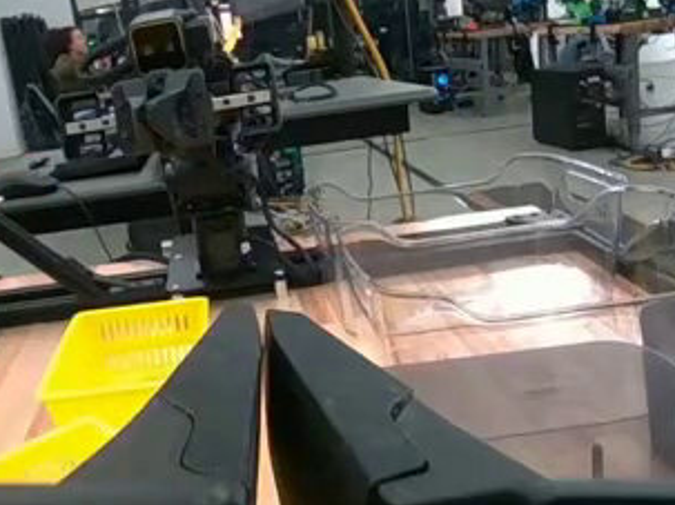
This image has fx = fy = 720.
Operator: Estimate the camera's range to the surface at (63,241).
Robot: around 1.07m
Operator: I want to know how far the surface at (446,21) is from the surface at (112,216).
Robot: around 4.65m
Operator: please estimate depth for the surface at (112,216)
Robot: around 1.07m
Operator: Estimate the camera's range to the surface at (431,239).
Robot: around 0.83m
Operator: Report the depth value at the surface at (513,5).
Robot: around 5.23m
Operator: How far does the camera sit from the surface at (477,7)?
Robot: around 5.33m
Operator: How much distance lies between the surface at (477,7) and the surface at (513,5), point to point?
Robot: around 0.24m
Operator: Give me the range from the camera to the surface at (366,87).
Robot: around 1.21m
